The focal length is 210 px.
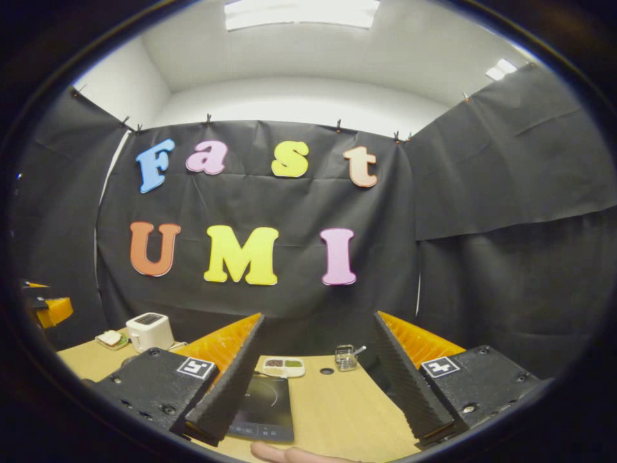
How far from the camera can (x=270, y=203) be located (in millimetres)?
945

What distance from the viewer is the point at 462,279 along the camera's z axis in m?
0.63

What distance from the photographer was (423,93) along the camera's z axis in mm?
1763

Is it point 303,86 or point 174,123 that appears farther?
point 303,86

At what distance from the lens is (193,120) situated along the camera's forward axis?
0.99 meters

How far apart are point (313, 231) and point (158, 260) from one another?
79.7cm

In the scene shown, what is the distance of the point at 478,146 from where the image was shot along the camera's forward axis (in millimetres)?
551

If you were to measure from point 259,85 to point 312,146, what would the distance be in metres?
1.25

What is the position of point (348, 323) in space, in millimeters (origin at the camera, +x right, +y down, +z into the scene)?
(186, 494, 881)

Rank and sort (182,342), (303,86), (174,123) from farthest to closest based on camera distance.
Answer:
1. (303,86)
2. (174,123)
3. (182,342)

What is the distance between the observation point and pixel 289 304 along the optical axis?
0.87 meters

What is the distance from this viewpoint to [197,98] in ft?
4.21

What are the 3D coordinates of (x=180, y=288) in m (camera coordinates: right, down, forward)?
(-0.623, 0.306, 0.824)

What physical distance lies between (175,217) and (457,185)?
1.33 meters

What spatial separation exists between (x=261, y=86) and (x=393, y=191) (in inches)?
65.89

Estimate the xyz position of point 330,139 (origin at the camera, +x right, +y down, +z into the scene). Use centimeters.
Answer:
(12.0, -60.4, 107.7)

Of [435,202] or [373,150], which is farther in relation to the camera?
[373,150]

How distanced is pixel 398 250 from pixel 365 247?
177 millimetres

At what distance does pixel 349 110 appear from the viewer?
153.1cm

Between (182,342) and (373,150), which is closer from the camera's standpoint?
(182,342)

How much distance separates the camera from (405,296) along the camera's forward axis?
2.952 ft

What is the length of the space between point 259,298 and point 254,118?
47.09 inches

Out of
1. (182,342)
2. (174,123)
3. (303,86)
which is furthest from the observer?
(303,86)
